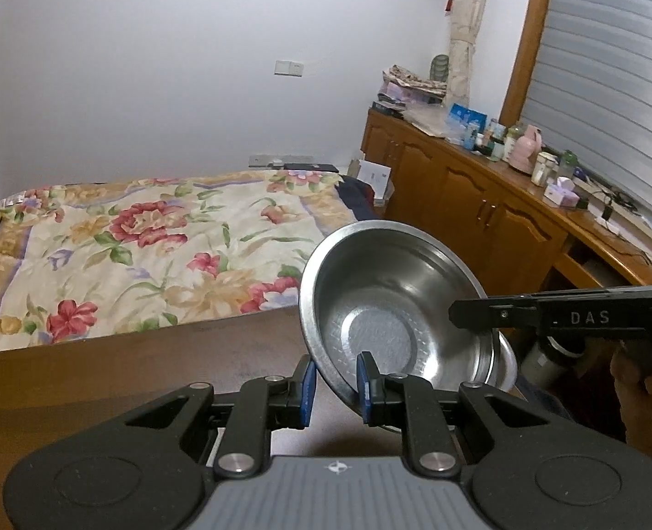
1. Say the depth of the brown table seen at (153, 369). Measure in inches. Use a full sentence.
Measured from the camera, the brown table seen at (153, 369) is 11.4 inches away.
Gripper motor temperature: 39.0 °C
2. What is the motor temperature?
39.0 °C
3. Tell me how far into the scene the point at (366, 148) sits, measured from the camera. Measure in inches. Use a full sentence.
The image puts the point at (366, 148) at a depth of 88.4 inches.
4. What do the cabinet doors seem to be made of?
Brown wood
5. whats closer to the camera the point at (425, 71) or the steel bowl seen at (396, 305)
Use a full sentence.
Between the point at (425, 71) and the steel bowl seen at (396, 305), the one more in the foreground is the steel bowl seen at (396, 305).
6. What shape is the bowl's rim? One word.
Round
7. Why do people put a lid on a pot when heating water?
A lid traps heat and steam, so the water boils faster.
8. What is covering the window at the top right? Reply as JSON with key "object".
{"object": "window blind"}
